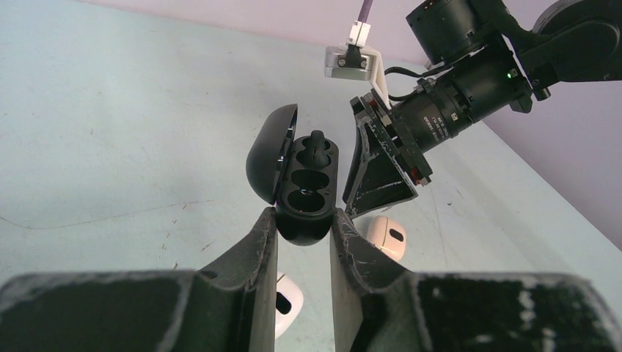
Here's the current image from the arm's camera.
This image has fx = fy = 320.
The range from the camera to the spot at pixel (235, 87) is 47.1 centimetres.
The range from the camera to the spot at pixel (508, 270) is 42.3 centimetres.
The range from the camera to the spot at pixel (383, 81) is 27.7 centimetres.
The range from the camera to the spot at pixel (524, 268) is 44.1 centimetres.
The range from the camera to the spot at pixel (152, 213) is 28.4 centimetres.
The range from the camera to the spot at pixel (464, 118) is 28.7 centimetres.
